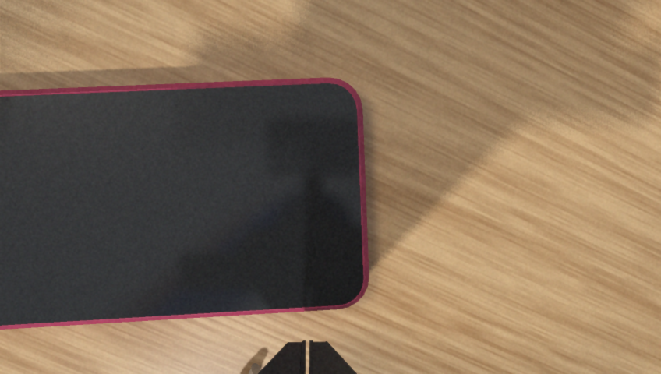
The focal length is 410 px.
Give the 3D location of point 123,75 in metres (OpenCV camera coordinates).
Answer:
(-0.065, -0.035, 0.128)

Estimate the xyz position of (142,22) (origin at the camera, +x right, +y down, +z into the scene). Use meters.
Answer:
(-0.058, -0.051, 0.127)

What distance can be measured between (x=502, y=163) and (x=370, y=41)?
5.9cm

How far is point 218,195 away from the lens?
0.12 metres

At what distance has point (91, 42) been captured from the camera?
12.7cm

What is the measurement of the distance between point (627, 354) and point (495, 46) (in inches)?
4.58

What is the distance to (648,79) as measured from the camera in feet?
0.44

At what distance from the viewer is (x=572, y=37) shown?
133mm

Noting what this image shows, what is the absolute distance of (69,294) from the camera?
0.13 m

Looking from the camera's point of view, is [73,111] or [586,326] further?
[586,326]

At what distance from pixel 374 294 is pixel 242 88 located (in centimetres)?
7.9

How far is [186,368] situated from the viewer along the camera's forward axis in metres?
0.14

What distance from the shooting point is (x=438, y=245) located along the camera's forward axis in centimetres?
13.7

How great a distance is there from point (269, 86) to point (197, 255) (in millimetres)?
56

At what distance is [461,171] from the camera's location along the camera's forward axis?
13.5cm

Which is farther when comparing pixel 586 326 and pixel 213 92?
pixel 586 326

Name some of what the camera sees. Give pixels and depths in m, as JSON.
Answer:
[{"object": "phone", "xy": [181, 201], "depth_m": 0.124}]
